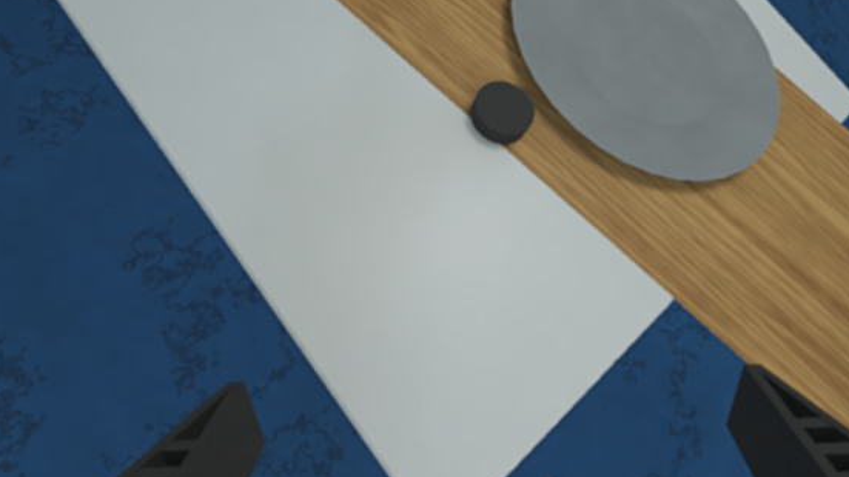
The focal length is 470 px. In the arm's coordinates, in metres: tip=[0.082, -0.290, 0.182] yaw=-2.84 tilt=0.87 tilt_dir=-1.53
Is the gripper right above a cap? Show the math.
Cap: at (501, 113)
Spot straight below the gripper: (397, 399)
Gap right in the image ≈ 0.060 m
Gap up in the image ≈ 0.177 m
Image right, in the arm's axes = (cos(yaw), sin(yaw)) = (cos(-2.84), sin(-2.84)) = (-0.955, -0.297)
Image up, in the arm's axes = (-sin(yaw), cos(yaw)) = (0.297, -0.955)
Move = gap right × image right + gap up × image up = 0.060 × (-0.955, -0.297) + 0.177 × (0.297, -0.955) = (-0.005, -0.187) m
New position = tip + move = (0.082, -0.290) + (-0.005, -0.187) = (0.077, -0.477) m
Distance to move = √((-0.005)² + (-0.187)²) = 0.187 m
Lined up (within 0.02 m)? 0.187 ≥ 0.02, so no
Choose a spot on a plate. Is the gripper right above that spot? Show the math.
Plate: at (646, 53)
Spot straight below the gripper: (397, 399)
Gap right in the image ≈ 0.195 m
Gap up in the image ≈ 0.264 m
Image right, in the arm's axes = (cos(yaw), sin(yaw)) = (cos(-2.84), sin(-2.84)) = (-0.955, -0.297)
Image up, in the arm's axes = (-sin(yaw), cos(yaw)) = (0.297, -0.955)
Move = gap right × image right + gap up × image up = 0.195 × (-0.955, -0.297) + 0.264 × (0.297, -0.955) = (-0.108, -0.310) m
New position = tip + move = (0.082, -0.290) + (-0.108, -0.310) = (-0.026, -0.600) m
Distance to move = √((-0.108)² + (-0.310)²) = 0.328 m
Lined up (within 0.02 m)? 0.328 ≥ 0.02, so no
